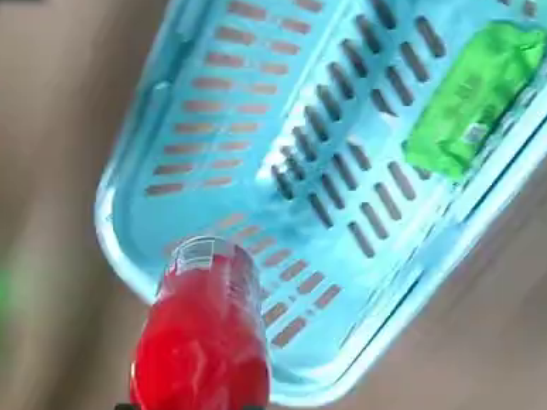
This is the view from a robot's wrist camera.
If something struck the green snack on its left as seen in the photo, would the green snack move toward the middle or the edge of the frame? The edge.
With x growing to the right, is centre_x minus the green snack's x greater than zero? No.
